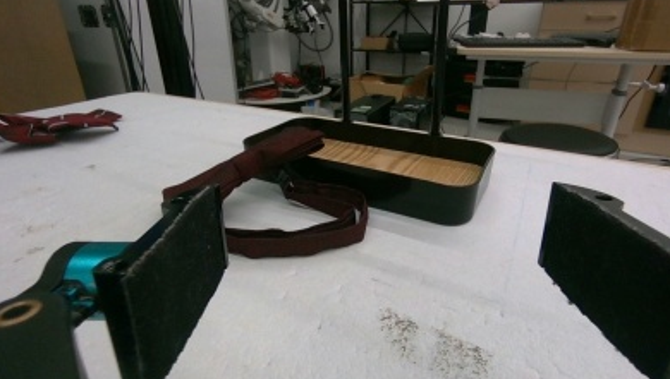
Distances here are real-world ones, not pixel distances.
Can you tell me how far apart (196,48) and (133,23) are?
910 mm

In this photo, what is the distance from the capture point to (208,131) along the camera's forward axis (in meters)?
0.456

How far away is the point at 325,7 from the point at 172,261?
3.423 m

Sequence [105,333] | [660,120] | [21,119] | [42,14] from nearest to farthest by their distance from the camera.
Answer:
[105,333]
[21,119]
[42,14]
[660,120]

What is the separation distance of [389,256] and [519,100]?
1.756 meters

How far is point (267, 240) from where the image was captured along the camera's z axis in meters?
0.214

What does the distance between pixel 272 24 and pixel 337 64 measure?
2.820ft

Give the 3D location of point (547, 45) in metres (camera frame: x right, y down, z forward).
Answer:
(0.760, -0.517, 1.307)

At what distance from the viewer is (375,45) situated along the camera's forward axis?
10.131 ft

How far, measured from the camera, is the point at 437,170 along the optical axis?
0.309 meters

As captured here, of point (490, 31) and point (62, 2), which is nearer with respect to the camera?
point (62, 2)

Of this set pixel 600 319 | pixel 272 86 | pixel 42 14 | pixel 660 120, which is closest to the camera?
pixel 600 319

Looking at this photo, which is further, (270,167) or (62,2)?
(62,2)

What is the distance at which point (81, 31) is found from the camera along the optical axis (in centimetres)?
209.2

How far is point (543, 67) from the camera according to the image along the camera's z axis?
6.513 feet

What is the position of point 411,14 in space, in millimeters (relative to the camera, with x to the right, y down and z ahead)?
(636, -1454, 3064)

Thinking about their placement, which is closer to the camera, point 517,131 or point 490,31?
point 517,131

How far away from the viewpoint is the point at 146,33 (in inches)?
59.15

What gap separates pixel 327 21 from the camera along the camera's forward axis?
3267 millimetres

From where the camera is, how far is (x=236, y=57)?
3076 mm

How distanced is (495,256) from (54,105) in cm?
210.2

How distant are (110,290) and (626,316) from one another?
0.299ft

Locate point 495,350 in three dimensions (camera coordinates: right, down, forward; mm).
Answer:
(69, 69, 157)
